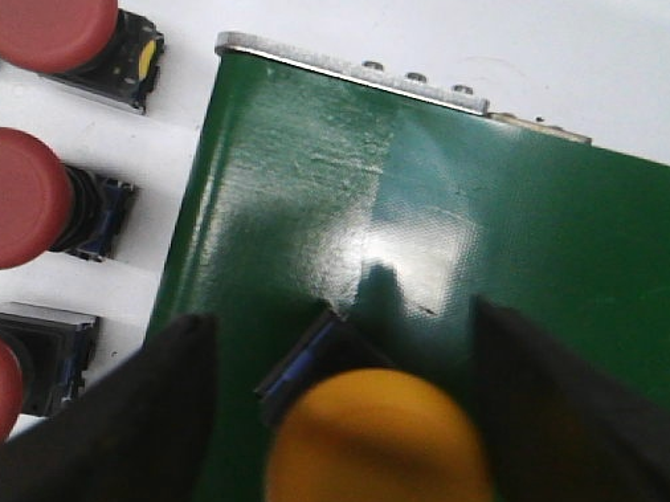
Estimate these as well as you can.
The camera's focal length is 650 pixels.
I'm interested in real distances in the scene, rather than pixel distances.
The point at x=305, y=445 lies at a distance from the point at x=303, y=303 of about 2.9 inches.
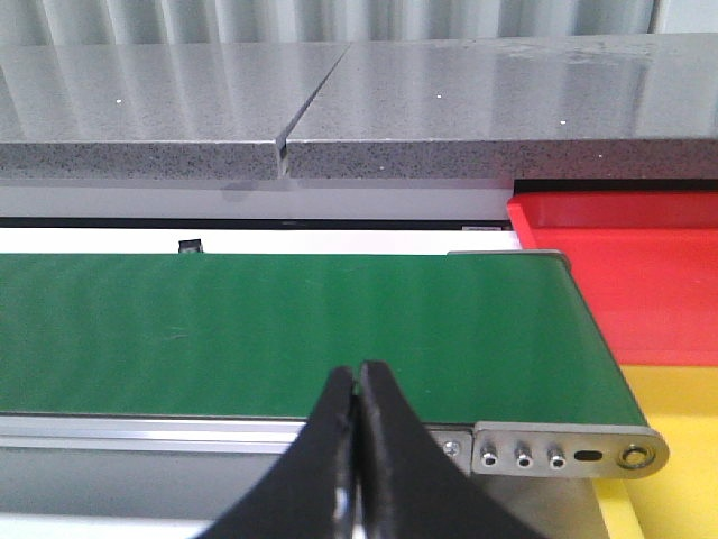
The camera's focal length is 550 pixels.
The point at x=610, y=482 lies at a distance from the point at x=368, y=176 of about 13.4 inches.
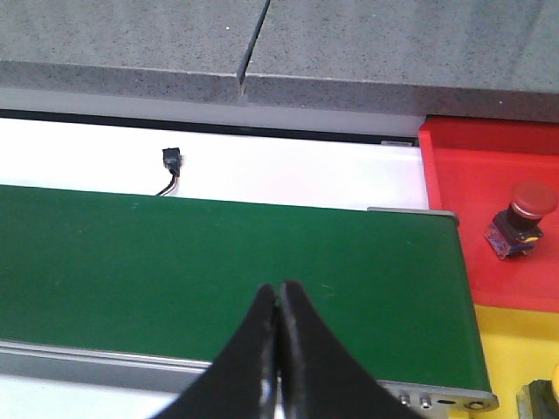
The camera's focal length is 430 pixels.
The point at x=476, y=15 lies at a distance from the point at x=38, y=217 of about 22.8 inches.
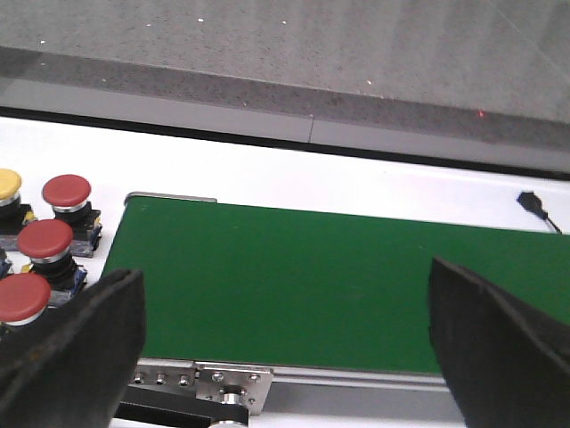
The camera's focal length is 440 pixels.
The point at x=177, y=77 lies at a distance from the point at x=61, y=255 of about 10.1 inches.
